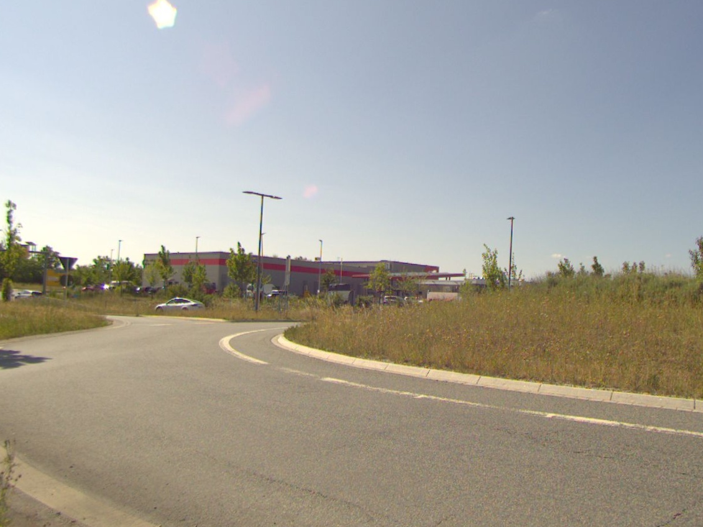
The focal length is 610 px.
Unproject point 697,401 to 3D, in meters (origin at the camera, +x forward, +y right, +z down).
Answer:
(7.56, 4.39, 1.69)

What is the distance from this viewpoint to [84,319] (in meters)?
21.9

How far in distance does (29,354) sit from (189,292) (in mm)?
49943

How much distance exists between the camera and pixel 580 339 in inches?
443

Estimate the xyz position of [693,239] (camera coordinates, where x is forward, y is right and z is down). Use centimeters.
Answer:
(1688, 964, -65)

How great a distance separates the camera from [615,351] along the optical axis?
10.6 m

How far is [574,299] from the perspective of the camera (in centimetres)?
1448

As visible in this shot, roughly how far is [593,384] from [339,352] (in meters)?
5.25

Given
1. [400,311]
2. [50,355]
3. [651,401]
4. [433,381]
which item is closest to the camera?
[651,401]

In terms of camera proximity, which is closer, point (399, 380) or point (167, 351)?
point (399, 380)

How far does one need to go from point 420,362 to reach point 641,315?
510cm

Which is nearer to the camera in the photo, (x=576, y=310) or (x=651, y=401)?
(x=651, y=401)

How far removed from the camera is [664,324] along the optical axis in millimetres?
11317

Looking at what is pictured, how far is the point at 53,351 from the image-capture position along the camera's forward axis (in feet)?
39.9

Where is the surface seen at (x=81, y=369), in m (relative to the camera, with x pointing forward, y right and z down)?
(9.64, -4.19, 1.58)

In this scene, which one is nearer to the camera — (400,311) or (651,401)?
(651,401)

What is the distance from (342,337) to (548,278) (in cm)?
817

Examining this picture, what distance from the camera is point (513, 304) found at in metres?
14.7

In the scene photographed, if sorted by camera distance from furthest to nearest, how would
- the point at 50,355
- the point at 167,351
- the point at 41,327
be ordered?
the point at 41,327 > the point at 167,351 > the point at 50,355

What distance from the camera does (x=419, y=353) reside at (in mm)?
11212

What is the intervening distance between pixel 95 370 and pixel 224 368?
6.35ft

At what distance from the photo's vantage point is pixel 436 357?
10.3 m

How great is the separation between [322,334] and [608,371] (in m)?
6.69
